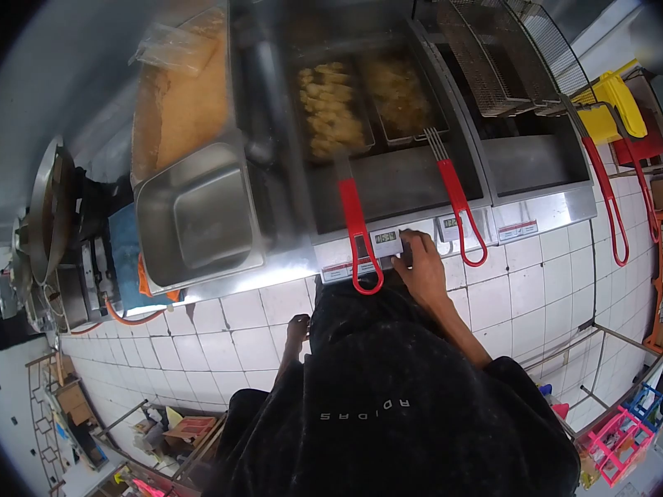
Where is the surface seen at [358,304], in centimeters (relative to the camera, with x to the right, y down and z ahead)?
(5.3, 11.3, 50.2)

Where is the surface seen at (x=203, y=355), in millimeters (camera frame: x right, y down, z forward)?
(-941, 772, 1561)

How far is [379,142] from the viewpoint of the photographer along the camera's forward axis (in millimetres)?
590

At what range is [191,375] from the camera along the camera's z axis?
157.8 cm

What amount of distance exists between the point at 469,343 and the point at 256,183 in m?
0.564

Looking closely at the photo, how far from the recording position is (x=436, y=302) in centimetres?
38.7

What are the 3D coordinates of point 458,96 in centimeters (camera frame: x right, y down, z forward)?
(28.6, -35.4, 45.5)

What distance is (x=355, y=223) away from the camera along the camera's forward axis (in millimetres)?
444

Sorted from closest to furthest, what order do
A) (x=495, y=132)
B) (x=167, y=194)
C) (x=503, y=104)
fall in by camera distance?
(x=503, y=104) → (x=167, y=194) → (x=495, y=132)

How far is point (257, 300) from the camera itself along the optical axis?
1495 millimetres

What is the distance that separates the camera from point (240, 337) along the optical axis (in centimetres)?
153.5

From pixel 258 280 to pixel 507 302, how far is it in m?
1.466

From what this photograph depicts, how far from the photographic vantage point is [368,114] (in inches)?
23.21

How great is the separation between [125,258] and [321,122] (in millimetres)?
757

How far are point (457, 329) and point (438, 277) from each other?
0.094 metres

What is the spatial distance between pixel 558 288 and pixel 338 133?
1720mm

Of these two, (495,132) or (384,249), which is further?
(495,132)

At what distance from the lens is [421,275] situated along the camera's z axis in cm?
40.1

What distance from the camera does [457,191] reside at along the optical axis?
1.359 ft

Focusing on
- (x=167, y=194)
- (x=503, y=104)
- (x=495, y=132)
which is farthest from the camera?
(x=495, y=132)

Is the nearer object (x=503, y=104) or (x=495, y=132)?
(x=503, y=104)

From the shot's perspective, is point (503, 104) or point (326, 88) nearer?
point (503, 104)

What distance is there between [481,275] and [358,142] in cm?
114.5
